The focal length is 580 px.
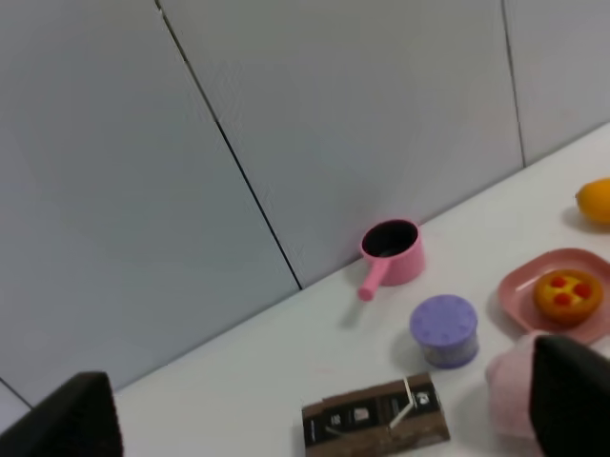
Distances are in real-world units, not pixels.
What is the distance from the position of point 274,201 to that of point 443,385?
1.055ft

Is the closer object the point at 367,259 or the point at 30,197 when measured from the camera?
the point at 30,197

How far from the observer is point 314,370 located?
0.761 m

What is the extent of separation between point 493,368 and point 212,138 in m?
0.414

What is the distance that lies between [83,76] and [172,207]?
189mm

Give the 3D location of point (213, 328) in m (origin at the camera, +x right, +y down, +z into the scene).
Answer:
(-0.146, 0.148, 0.875)

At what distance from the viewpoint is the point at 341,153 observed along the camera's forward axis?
2.590 ft

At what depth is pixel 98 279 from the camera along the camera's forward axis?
752 millimetres

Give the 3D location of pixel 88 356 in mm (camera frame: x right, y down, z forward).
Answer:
(-308, 174, 809)

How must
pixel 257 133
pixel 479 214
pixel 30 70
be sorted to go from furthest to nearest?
pixel 479 214
pixel 257 133
pixel 30 70

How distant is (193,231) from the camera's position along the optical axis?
769 millimetres

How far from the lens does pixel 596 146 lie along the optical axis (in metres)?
0.929

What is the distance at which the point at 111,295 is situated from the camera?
2.531ft

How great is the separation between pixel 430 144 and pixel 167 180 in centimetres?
37.2

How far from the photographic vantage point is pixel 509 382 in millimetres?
551

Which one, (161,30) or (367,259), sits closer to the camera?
(161,30)

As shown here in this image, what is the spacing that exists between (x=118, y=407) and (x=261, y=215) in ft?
1.111

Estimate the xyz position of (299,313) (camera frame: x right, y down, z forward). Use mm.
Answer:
(-15, 122, 855)

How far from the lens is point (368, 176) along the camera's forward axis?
827mm

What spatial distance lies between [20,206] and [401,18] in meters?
0.506

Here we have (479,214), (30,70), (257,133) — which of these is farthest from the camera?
(479,214)

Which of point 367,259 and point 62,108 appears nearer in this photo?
point 62,108

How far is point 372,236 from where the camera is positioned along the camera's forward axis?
0.851m
